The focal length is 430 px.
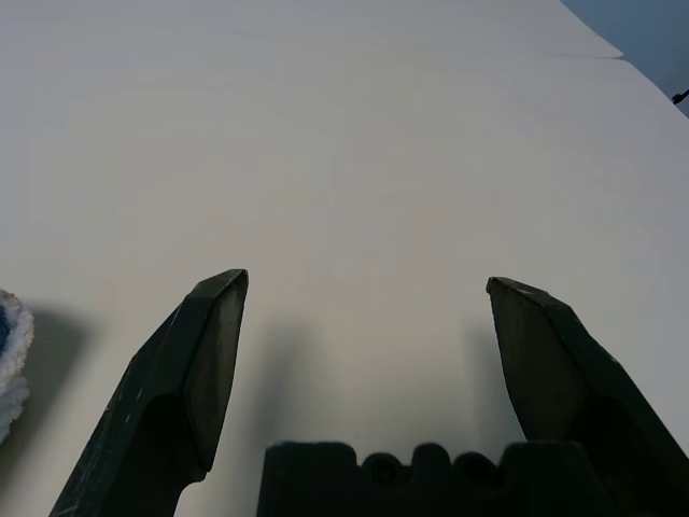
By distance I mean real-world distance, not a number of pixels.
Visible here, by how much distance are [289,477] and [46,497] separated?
101 millimetres

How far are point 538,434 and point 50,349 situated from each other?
0.506 feet

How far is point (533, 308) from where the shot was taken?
0.332 feet

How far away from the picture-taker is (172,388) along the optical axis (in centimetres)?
7.0

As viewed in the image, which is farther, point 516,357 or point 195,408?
point 516,357

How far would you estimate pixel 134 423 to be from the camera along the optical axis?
65mm

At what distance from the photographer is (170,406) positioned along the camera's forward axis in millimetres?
71

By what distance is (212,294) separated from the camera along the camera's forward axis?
0.324 ft

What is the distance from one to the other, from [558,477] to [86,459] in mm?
68

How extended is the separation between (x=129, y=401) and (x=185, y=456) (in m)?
0.02

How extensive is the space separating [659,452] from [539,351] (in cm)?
3.2

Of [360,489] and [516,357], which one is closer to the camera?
[360,489]

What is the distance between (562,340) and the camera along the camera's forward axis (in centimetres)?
8.7

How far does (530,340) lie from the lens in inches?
3.97

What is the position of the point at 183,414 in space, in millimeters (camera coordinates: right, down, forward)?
(-27, 27, 73)

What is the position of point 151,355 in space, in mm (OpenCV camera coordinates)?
(-35, 19, 80)

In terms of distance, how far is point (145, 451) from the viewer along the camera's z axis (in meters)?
0.07

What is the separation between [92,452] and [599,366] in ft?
0.29

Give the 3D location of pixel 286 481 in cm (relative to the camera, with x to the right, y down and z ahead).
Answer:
(-0.7, 3.1, 5.9)

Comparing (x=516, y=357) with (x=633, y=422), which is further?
(x=516, y=357)

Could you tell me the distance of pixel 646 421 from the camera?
0.07 metres
